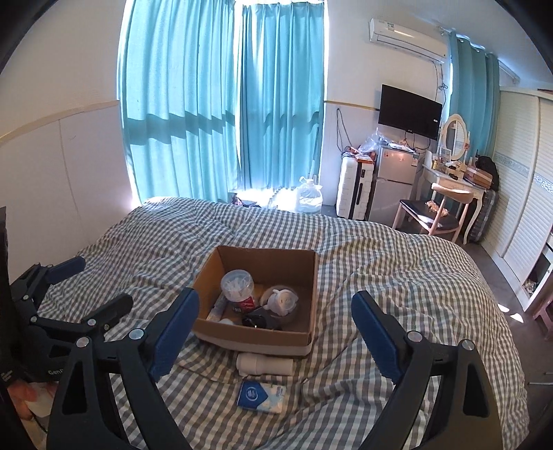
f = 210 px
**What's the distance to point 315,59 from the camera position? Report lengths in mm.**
1678 mm

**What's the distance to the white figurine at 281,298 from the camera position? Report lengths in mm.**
390 mm

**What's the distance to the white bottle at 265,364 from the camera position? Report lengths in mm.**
319 mm

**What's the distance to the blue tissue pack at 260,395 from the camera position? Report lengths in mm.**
274 mm

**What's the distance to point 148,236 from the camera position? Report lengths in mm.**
560 mm

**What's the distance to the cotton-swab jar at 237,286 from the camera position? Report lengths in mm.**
385 mm

